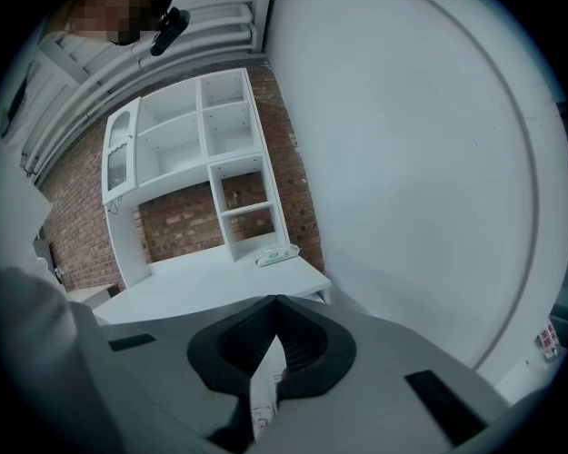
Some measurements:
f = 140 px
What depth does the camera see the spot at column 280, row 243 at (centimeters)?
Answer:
74.0 cm
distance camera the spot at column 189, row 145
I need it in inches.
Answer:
28.1 in
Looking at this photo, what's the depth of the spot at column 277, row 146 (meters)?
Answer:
0.911 m
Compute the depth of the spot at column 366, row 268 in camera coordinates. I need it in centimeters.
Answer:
58.5 cm
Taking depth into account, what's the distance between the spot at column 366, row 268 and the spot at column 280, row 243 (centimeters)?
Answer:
45.3 cm
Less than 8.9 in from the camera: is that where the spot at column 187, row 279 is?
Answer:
no
